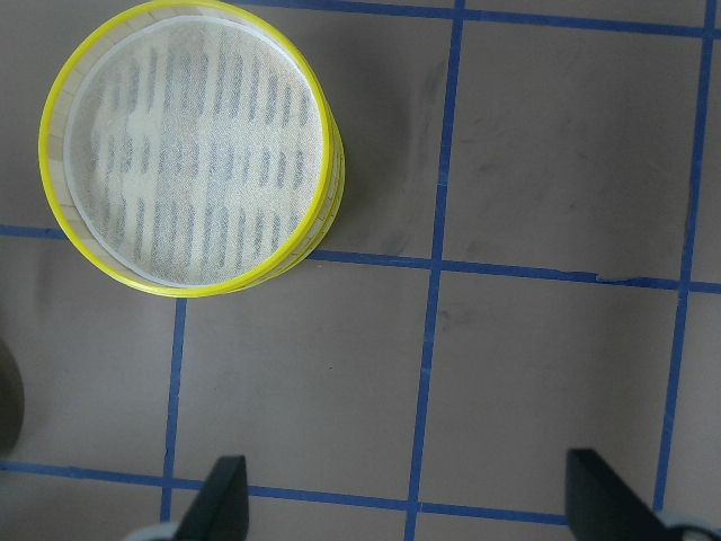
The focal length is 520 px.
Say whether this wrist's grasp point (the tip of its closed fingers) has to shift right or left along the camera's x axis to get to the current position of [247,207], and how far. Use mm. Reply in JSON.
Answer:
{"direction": "left", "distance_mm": 107}

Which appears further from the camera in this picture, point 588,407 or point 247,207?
point 588,407

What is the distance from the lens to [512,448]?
1.658 feet

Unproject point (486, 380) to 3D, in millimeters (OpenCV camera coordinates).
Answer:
(115, 109, 503)

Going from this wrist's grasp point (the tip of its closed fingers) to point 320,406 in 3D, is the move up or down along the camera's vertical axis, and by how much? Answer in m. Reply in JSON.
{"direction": "down", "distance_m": 0.076}

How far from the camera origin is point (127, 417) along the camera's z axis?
0.517 metres

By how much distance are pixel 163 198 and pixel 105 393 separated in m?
0.226

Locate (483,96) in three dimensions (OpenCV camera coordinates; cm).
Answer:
(11.0, -16.1, 49.2)

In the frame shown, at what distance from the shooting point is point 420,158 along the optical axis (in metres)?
0.496

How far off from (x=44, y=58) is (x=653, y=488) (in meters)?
0.725

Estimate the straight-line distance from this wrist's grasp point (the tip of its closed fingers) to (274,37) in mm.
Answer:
331

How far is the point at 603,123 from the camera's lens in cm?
48.9

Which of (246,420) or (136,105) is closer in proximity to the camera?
(136,105)

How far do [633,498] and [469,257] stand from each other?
38.9cm

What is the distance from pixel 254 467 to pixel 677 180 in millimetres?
492

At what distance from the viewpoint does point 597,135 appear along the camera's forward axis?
0.490 m

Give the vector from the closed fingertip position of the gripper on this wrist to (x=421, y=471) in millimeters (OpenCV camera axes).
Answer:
(43, 140, 349)

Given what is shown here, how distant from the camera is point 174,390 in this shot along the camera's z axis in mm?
514

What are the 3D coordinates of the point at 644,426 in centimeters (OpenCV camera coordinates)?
(26.8, 15.4, 50.0)

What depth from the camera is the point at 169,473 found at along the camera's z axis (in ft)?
1.699

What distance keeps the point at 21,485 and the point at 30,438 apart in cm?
5.0

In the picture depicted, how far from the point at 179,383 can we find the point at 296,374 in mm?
117

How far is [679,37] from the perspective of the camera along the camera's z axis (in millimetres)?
484

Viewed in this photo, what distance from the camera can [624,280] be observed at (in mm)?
495

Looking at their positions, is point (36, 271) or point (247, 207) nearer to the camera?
point (247, 207)
